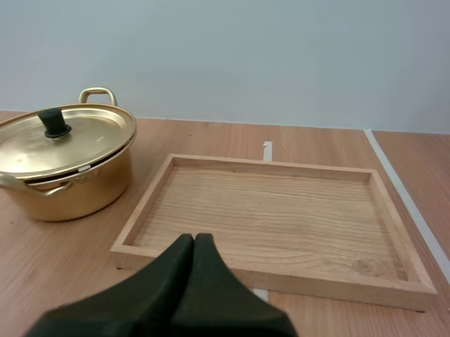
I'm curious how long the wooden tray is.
~259 mm.

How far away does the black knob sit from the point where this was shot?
~286 mm.

